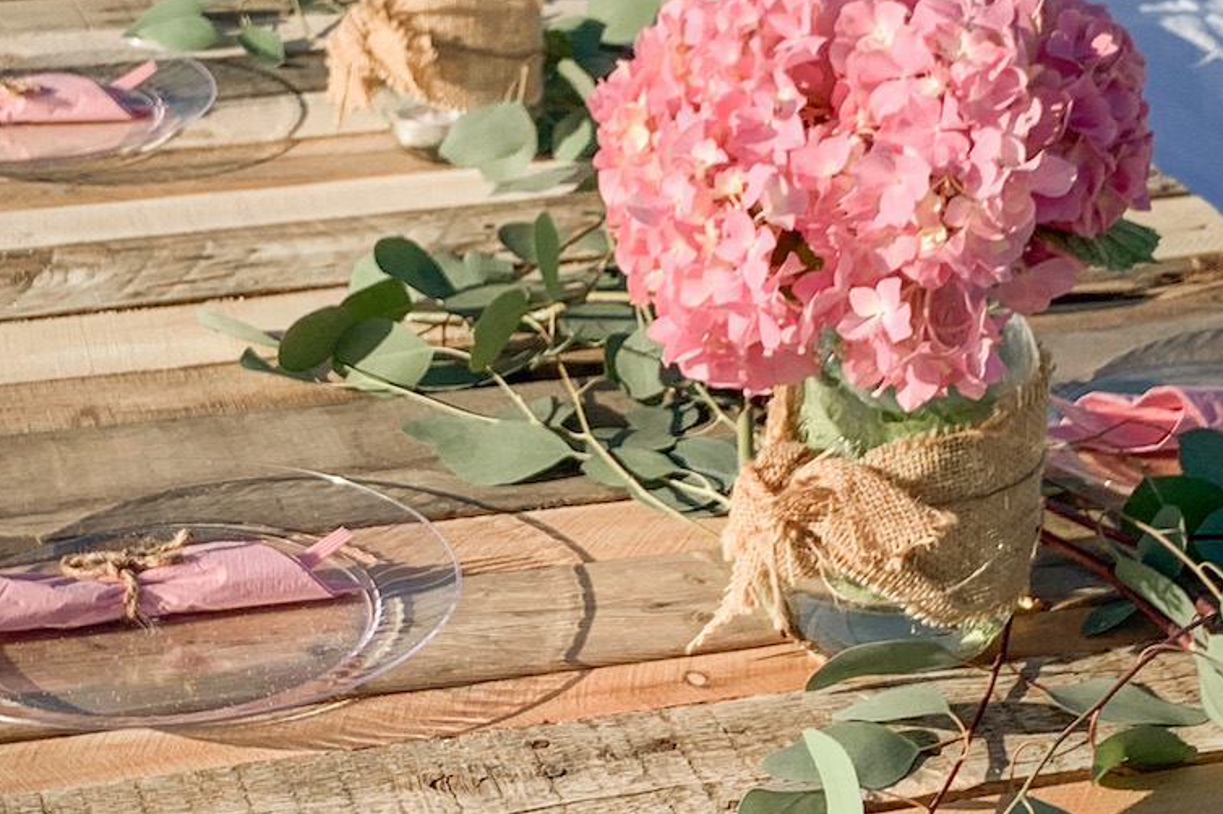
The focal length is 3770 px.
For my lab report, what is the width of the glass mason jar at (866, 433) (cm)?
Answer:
9.8
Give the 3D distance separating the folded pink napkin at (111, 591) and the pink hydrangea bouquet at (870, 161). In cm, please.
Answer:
37.4
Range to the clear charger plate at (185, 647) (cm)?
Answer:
151.3
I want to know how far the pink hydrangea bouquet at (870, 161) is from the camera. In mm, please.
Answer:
1350
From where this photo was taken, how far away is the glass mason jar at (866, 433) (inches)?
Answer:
57.2
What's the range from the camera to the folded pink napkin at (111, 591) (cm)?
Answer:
152.5
